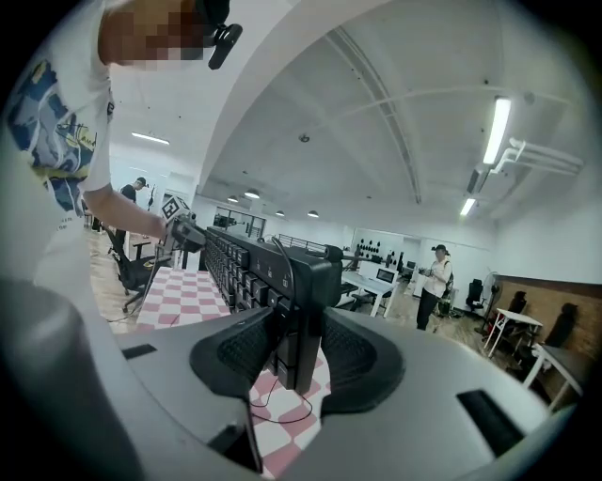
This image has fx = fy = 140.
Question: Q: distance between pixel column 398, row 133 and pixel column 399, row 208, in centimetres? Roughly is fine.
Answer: 398 cm.

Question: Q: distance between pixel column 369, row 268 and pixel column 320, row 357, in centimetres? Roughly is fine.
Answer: 207 cm.

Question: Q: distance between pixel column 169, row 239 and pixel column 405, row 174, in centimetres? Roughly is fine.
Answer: 489 cm.

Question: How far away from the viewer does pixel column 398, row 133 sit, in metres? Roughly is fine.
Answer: 2.05 m.

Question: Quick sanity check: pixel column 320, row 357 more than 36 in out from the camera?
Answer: No.

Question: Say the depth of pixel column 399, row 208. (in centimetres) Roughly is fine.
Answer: 525 cm.

